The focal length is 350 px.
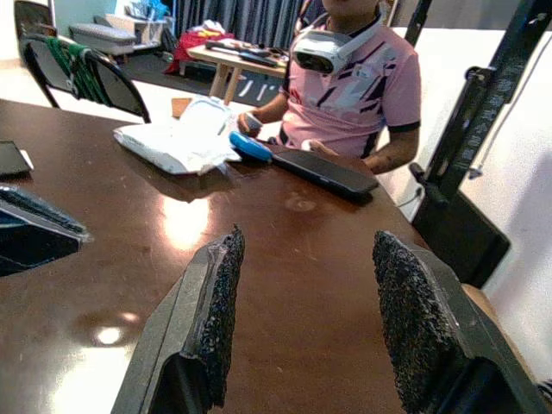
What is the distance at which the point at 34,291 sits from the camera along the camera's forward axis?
23.2cm

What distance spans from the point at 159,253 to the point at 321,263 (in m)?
0.142

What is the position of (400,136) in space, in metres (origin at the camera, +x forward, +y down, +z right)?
(0.862, -0.158, 0.313)

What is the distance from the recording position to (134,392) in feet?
0.201

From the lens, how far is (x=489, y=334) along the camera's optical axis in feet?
0.224

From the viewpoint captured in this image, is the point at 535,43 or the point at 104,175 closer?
the point at 104,175

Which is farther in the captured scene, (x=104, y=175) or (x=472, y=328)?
(x=104, y=175)

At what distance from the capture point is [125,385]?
0.206ft

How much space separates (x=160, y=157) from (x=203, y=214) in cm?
10.8

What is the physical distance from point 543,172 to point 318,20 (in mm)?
673

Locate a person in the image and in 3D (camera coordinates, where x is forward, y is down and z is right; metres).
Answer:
(354,78), at (0.853, -0.300, 0.195)

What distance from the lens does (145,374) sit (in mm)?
63

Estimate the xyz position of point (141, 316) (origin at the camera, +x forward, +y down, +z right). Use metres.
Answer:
(0.230, 0.076, -0.088)

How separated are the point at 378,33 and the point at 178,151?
658mm

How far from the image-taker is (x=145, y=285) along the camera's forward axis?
0.255 metres

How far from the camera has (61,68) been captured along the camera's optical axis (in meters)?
0.919

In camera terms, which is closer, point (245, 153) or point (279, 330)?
point (279, 330)

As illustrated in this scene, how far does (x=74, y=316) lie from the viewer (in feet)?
0.723
